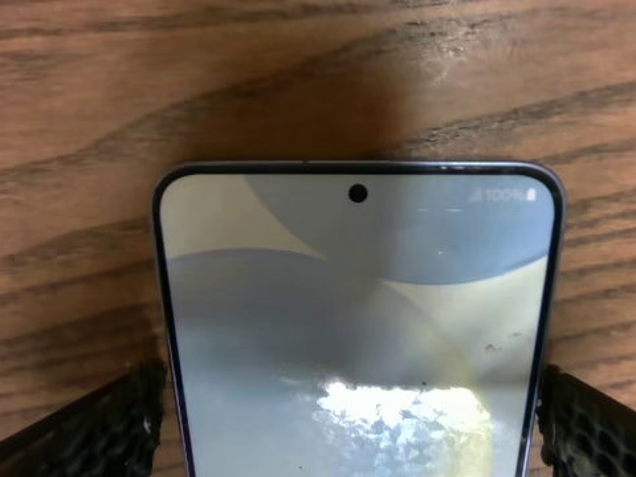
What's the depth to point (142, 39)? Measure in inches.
3.1 inches
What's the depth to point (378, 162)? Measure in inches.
3.2 inches
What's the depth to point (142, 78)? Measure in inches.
3.2 inches
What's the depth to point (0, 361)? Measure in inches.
3.9 inches
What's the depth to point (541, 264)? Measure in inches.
3.4 inches
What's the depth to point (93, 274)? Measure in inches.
3.7 inches
